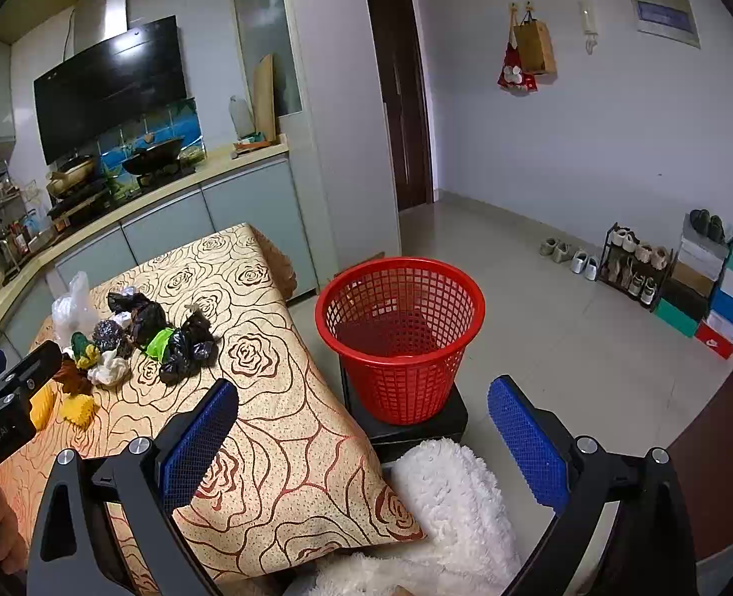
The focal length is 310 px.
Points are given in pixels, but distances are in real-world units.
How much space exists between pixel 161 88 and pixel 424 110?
6.031ft

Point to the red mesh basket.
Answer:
[400,337]

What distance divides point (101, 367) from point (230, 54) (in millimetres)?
1717

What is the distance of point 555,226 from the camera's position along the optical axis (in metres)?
1.687

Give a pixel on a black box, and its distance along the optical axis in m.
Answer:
(409, 431), 0.421 m

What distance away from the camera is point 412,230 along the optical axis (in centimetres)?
205.4

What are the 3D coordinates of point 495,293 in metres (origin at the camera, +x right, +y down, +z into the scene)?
(0.623, -0.020, 1.401)

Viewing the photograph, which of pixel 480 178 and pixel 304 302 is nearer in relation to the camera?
pixel 304 302

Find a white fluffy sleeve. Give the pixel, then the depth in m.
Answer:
(444, 492), 0.269 m

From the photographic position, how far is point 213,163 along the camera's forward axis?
111.5cm

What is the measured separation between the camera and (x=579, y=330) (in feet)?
3.654

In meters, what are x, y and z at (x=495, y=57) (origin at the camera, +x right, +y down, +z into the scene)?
(0.825, -1.512, 1.377)

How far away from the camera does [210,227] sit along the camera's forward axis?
3.608 ft

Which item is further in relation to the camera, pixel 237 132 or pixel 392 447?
pixel 237 132

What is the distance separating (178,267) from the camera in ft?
1.783

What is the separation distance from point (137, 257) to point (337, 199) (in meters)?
0.832

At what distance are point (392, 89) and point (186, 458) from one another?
7.736ft

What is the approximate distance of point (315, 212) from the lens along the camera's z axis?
1.182 meters

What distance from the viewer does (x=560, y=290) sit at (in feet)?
4.403

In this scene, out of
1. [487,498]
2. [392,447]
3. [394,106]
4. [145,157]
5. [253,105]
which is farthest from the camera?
[394,106]
